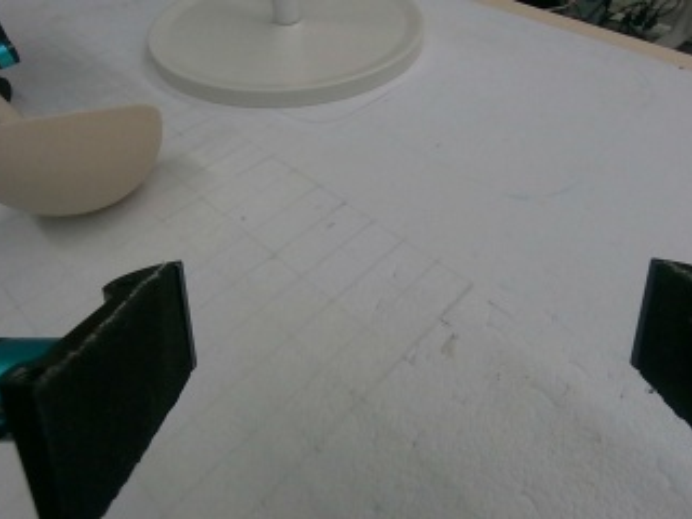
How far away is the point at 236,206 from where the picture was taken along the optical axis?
0.241 m

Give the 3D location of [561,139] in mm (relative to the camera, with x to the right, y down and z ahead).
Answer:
(126, -70, 269)

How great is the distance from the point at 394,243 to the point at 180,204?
4.41 inches

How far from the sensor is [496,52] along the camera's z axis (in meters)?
0.340

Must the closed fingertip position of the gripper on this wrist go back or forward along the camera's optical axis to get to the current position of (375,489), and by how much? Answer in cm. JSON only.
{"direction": "forward", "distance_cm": 3.9}

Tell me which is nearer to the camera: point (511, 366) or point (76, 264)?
point (511, 366)

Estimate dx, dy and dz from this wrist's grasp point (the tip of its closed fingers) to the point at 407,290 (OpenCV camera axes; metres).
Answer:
(0.014, 0.007, 0.090)

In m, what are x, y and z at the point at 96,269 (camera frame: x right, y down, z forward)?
(-0.113, 0.004, 0.217)

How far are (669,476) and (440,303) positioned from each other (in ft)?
0.318

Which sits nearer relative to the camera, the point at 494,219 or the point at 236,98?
the point at 494,219

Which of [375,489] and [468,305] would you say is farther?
[468,305]

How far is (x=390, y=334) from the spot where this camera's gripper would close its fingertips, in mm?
81

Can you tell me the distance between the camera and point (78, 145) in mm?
211

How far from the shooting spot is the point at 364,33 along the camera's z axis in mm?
340

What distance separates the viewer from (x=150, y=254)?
22.1 centimetres

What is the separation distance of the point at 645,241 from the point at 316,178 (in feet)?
0.540

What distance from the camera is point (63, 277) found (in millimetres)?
214

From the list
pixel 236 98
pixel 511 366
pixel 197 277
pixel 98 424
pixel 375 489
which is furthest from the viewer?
pixel 236 98

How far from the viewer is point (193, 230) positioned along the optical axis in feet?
0.758

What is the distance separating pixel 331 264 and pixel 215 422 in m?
0.082

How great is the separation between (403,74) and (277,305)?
204 mm

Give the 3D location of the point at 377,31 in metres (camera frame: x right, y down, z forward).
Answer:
(0.023, -0.167, 0.341)

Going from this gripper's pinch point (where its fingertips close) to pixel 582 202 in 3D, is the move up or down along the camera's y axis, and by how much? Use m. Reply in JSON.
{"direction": "up", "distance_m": 0.036}

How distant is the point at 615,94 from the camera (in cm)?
29.9

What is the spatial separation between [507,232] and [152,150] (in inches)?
6.98

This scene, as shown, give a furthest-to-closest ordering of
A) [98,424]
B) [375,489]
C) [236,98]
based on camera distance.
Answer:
[236,98]
[375,489]
[98,424]

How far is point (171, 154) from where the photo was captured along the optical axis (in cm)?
27.1
